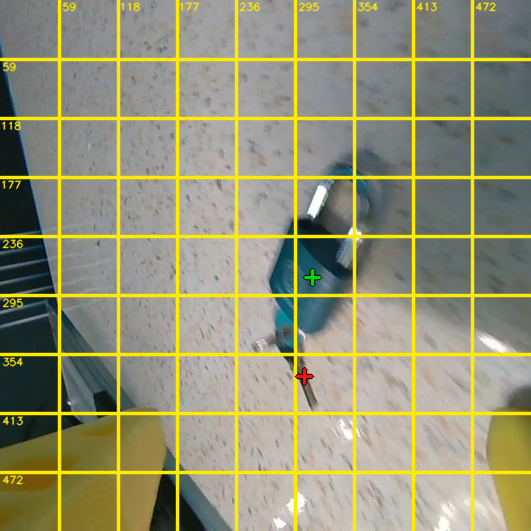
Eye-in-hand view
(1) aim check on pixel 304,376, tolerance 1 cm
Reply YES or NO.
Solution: NO.
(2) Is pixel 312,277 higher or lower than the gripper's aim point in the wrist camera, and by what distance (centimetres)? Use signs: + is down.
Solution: -2.0
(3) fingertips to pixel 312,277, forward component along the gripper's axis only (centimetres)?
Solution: 3.3
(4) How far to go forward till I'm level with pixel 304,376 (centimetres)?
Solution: 4.7
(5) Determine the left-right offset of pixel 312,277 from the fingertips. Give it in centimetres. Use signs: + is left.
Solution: 0.3
